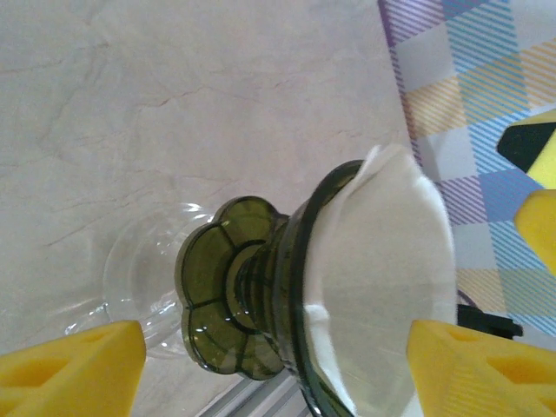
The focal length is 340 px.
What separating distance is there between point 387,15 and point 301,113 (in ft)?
1.244

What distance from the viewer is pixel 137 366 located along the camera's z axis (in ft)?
0.297

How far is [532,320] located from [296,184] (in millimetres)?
542

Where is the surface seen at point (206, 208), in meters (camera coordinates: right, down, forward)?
(-0.056, -0.001, 0.286)

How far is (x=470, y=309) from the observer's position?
342mm

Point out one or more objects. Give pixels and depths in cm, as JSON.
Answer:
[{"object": "dripper", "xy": [252, 295], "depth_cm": 14.6}]

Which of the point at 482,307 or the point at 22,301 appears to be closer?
the point at 22,301

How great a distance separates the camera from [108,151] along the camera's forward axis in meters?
0.235

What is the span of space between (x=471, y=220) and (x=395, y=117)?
0.797 ft

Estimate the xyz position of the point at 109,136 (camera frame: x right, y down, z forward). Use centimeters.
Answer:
(-11.4, -5.1, 23.7)

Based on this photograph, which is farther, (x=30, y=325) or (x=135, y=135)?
(x=135, y=135)

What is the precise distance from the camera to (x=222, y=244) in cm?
17.1

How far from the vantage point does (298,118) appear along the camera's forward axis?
1.257 ft

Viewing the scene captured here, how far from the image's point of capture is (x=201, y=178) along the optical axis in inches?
11.26

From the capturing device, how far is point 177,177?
0.270 m

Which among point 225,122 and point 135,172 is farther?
point 225,122

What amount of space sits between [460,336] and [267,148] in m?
0.285

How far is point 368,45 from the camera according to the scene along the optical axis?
524mm
